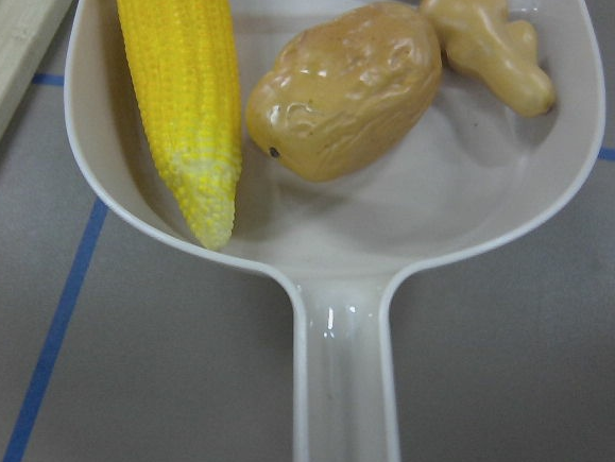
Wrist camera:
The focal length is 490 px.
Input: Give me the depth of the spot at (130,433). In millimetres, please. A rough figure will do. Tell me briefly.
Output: Looks like 271 mm.
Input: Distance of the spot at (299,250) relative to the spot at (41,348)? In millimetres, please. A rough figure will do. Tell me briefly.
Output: I'd say 172 mm.
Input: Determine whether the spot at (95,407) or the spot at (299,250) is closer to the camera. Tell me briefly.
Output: The spot at (299,250).
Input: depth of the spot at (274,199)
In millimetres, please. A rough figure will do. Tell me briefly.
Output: About 246 mm.
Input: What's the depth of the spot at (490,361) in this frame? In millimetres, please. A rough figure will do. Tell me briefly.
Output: 288 mm from the camera.
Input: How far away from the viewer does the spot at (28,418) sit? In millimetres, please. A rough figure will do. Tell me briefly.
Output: I'd say 273 mm.
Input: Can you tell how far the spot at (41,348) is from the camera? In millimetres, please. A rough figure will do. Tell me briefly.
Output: That's 290 mm.
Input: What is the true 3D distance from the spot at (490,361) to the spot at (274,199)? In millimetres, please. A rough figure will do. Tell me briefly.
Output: I'd say 160 mm.
